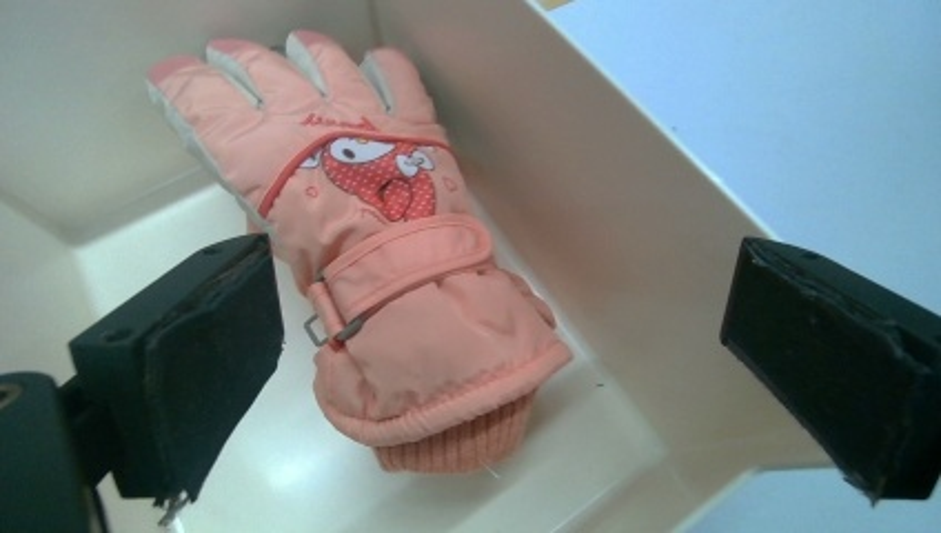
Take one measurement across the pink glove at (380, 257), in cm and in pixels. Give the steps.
Physical size: about 19.5 cm
Edge pixels: (266, 47), (492, 463)
Size in the image = sqrt((492 - 266)^2 + (463 - 47)^2) = 473 px
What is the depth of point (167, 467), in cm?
6.4
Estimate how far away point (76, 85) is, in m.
0.212
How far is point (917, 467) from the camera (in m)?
0.063
